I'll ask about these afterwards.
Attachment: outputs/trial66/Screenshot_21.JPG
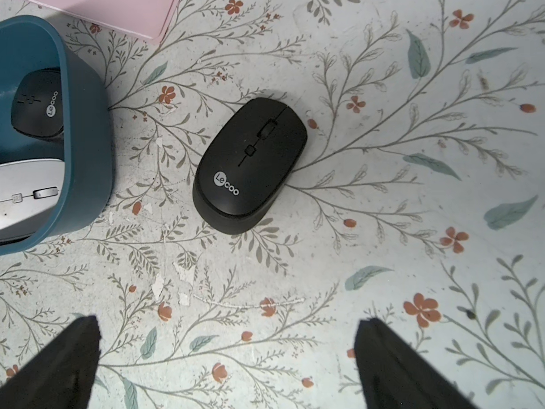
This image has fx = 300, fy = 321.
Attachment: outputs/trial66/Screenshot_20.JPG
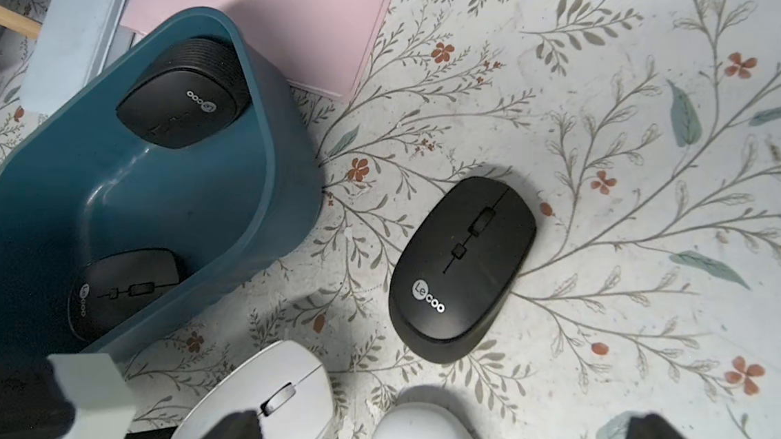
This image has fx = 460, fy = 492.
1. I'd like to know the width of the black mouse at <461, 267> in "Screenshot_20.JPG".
about 58 mm
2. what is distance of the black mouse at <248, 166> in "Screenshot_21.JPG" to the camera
about 206 mm
